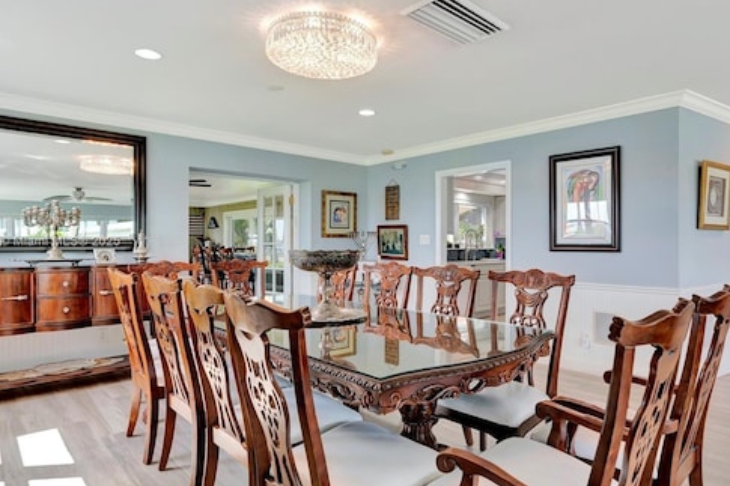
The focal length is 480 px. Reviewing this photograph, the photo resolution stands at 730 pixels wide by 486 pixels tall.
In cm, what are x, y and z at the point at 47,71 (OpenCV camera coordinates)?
(-209, -114, 338)

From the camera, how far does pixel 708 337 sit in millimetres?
4093

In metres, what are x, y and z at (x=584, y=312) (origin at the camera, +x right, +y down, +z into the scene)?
(2.00, 0.63, 4.17)

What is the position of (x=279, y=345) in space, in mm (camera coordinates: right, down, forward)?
(-336, 410, 1954)

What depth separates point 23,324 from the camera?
12.2ft

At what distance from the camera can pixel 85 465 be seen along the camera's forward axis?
2587mm

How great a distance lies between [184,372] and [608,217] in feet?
11.6

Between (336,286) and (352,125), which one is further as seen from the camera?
(352,125)

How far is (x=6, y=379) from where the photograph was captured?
3796mm

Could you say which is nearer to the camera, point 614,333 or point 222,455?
point 614,333

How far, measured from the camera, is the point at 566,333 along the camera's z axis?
14.2 ft

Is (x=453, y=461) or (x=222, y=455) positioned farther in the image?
(x=222, y=455)

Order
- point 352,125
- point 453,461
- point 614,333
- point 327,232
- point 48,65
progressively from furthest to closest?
point 327,232
point 352,125
point 48,65
point 453,461
point 614,333

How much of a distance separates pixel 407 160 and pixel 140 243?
10.2 feet

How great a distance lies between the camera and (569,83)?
3.33 metres

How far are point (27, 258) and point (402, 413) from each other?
3.81 metres

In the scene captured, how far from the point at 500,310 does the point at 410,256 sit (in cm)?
203

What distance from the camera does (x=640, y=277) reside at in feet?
12.4

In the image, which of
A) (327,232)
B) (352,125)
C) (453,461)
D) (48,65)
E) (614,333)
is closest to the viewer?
(614,333)

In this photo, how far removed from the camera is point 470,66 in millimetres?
3061

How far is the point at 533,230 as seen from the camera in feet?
15.0

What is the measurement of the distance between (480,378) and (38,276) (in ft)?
11.5

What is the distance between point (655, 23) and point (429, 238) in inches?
141
